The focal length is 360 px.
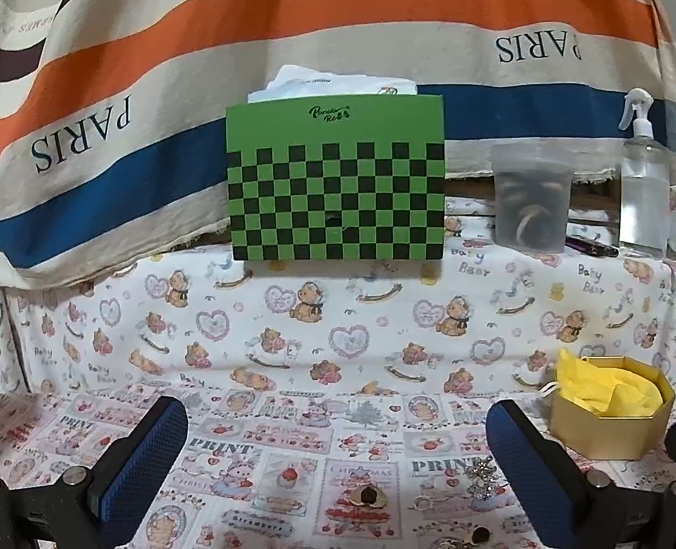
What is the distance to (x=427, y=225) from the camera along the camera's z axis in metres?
0.271

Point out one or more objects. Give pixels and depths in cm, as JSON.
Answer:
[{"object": "brooch", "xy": [370, 495], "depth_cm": 20.1}]

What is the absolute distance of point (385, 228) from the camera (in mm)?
274

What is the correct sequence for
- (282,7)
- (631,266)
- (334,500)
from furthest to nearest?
1. (282,7)
2. (631,266)
3. (334,500)

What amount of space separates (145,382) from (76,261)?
15.8 centimetres

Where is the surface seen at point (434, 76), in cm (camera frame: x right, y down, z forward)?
(10.7, -22.1, 34.1)

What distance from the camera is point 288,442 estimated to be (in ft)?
0.846

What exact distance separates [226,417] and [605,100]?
56.7cm

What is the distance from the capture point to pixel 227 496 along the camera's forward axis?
0.636ft

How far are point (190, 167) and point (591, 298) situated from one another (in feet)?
1.365

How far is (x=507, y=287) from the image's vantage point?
29.9 centimetres

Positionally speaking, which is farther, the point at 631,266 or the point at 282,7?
the point at 282,7

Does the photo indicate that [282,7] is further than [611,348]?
Yes

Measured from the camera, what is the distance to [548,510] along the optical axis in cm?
5.8

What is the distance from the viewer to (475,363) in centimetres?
31.6

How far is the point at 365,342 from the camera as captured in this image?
1.039ft

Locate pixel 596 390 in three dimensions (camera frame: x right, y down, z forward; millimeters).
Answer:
(245, 104, 256)

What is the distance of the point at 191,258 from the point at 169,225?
1.78 inches
